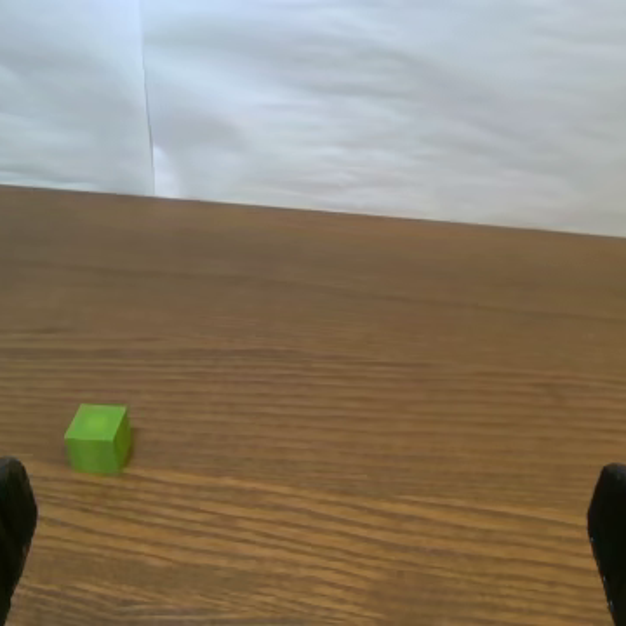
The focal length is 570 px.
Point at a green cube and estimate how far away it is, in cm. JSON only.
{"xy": [96, 437], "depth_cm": 30.5}
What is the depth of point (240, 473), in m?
0.32
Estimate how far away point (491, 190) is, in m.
0.61
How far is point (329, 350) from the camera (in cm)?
42.4
